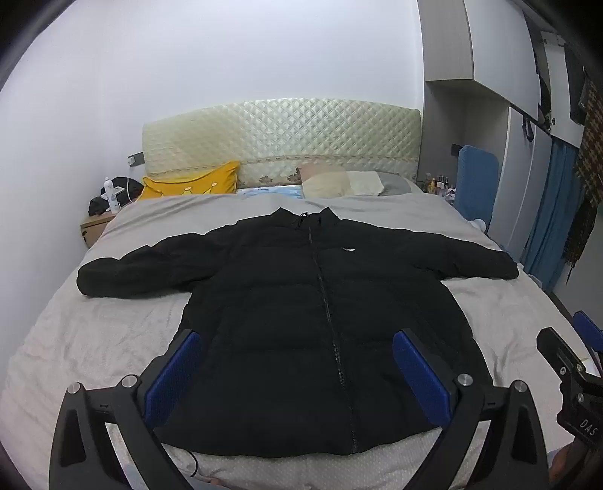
Now determine: point x=414, y=408 or point x=462, y=109, which is farther from the camera?
point x=462, y=109
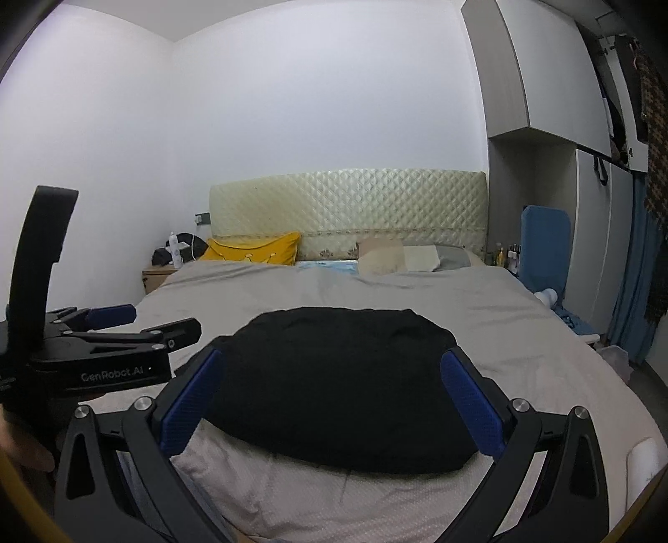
Now determine: point x=235, y=168 or point x=458, y=197, which is farther from the camera?
point x=235, y=168
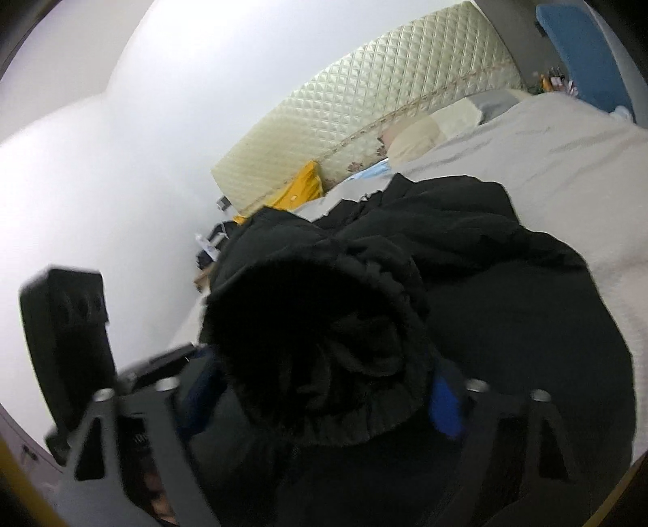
Now determine: point x=383, y=196 or point x=128, y=253, which is farther from the camera?
point x=128, y=253
